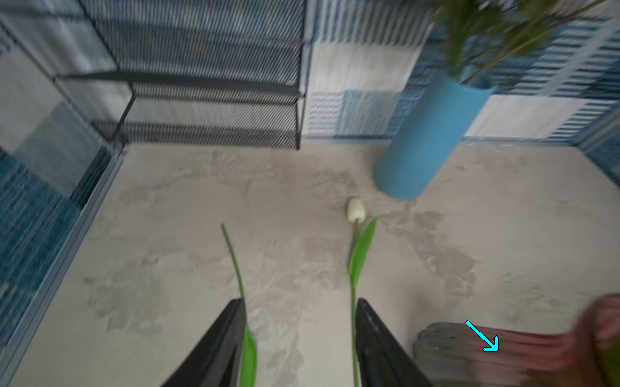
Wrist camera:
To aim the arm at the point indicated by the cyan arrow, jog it 18.0 centimetres to the right and 12.0 centimetres down.
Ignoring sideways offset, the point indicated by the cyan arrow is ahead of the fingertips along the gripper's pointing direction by 4.9 centimetres.
